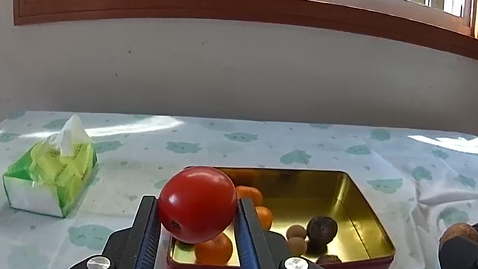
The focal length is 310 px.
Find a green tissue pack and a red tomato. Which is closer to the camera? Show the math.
Green tissue pack: at (50, 175), depth ~ 36.5 cm
Red tomato: at (198, 200), depth ~ 10.7 cm
Compare the depths: 10.7 < 36.5
Closer to the camera: red tomato
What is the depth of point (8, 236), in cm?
32.0
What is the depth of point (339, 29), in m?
0.698
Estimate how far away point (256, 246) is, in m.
0.089
